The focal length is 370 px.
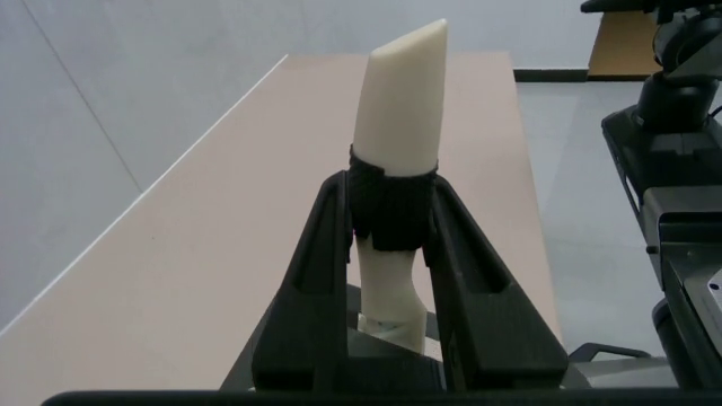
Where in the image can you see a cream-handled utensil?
[403, 96]

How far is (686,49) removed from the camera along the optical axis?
1.544ft
